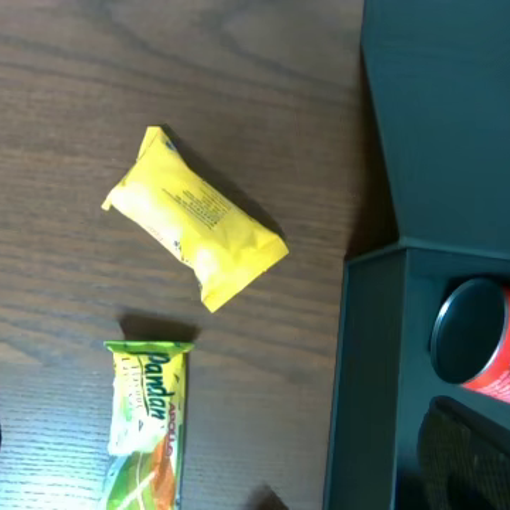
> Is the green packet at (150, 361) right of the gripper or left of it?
left
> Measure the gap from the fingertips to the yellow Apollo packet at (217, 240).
19.2 centimeters
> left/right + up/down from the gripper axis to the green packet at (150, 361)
left by 3.3 centimeters, down by 10.8 centimeters
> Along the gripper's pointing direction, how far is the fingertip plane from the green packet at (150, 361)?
15.0 centimeters
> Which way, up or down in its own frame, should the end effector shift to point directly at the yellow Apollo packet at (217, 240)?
down
